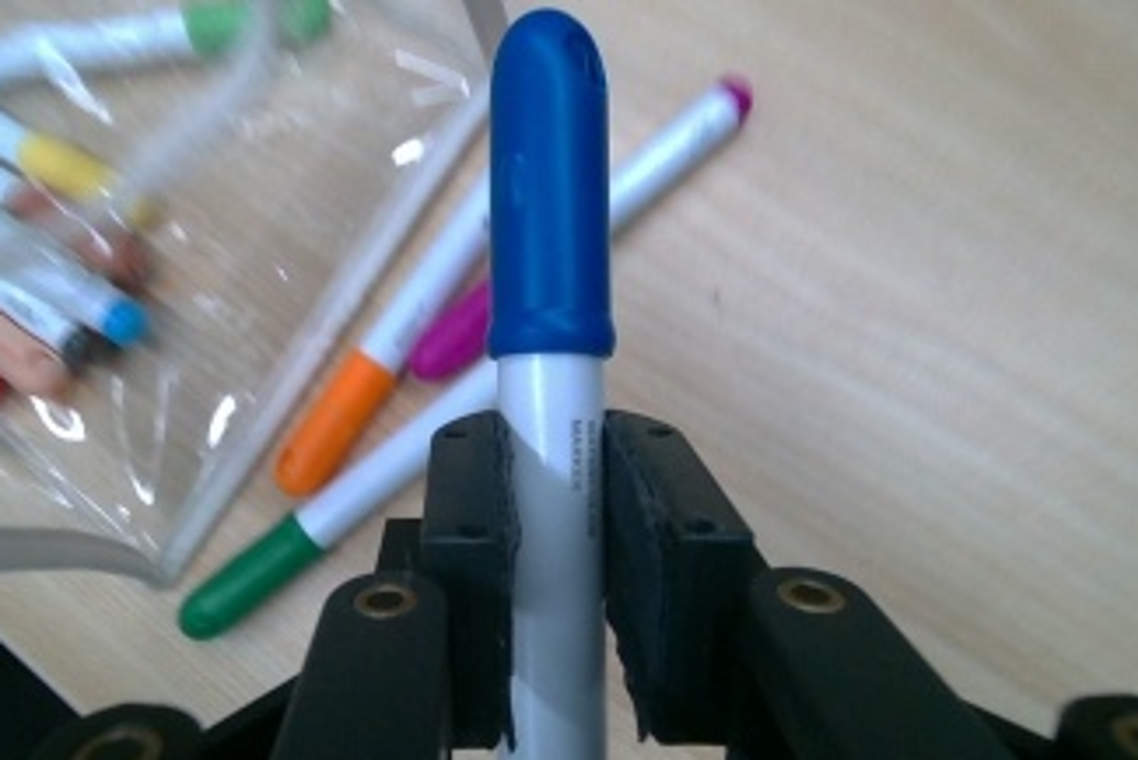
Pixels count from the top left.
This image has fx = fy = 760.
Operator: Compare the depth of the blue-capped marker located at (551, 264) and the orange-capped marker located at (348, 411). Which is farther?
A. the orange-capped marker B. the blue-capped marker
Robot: A
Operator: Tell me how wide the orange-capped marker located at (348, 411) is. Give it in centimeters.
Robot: 1.7 cm
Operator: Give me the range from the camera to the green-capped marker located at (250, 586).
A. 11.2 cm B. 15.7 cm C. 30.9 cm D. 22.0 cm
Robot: D
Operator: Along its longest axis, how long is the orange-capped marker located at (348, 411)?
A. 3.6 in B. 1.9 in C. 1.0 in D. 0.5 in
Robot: B
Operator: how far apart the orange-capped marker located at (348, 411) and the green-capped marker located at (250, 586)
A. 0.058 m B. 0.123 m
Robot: A
